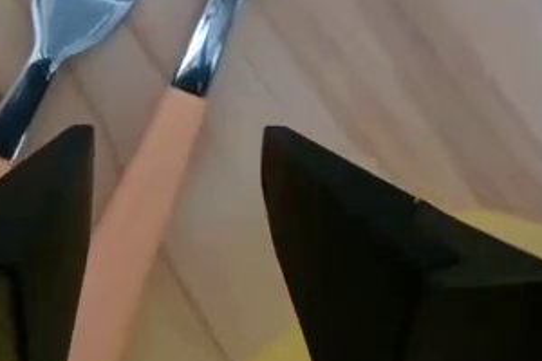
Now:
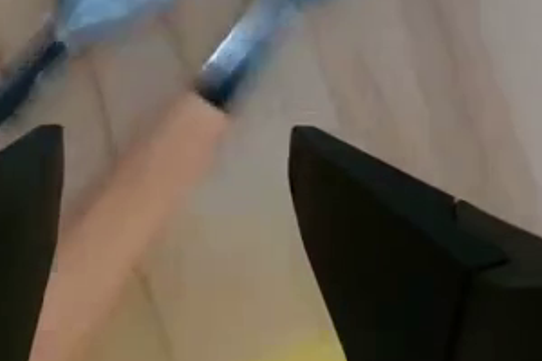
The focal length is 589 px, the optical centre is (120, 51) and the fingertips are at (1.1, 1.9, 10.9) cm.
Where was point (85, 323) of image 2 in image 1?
[113, 325]
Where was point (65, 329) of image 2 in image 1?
[96, 331]
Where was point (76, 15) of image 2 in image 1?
[57, 42]
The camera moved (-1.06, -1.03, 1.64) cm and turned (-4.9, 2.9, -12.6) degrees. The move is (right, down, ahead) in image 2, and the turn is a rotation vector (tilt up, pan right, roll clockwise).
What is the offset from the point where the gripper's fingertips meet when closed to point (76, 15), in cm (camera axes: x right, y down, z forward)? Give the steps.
Match in image 1: (57, 42)
Lens distortion: small
Corrected for the turn = (57, 42) rotated by (4.9, -2.9, 12.6) degrees = (36, -25)
Shift in x = 36 - 76 = -40 px
Pixels from centre = 36 - 120 = -84 px
Depth = (focal length * move right - pixels from centre * move ahead) / shift = (589 * (-1.06) - (-84) * 1.64) / (-40) = (-624.34 - (-137.76)) / (-40) = -486.58 / (-40) = 12.2 cm
Right of the camera = (x - centre x) * depth / focal length = (76 - 120) * 12.2 / 589 = -0.9 cm
Down from the camera = (y - centre y) * depth / focal length = (15 - 51) * 12.2 / 589 = -0.7 cm
Offset = (right, down, depth) - fingertips = (-0.9, -0.7, 12.2) - (1.1, 1.9, 10.9) = (-2.0, -2.6, 1.3) cm
Would closing now pinch that exact spot? no
